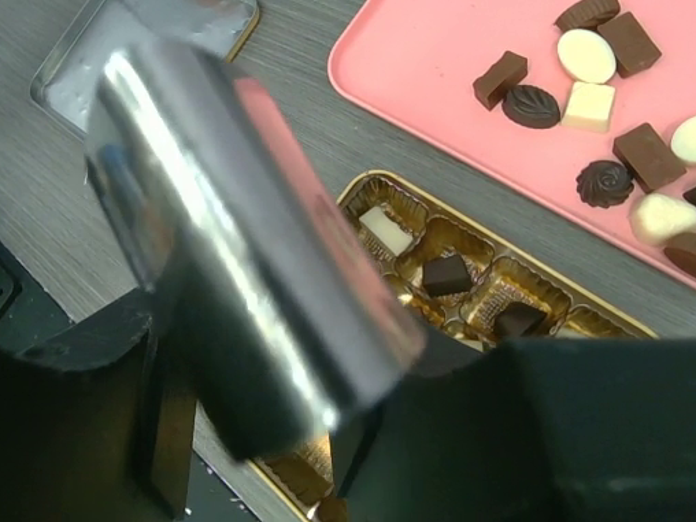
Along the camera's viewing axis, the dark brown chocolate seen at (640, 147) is 12.0 inches out.
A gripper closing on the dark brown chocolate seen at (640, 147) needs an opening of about 1.0 inches.
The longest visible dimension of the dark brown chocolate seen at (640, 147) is 1.4 inches.
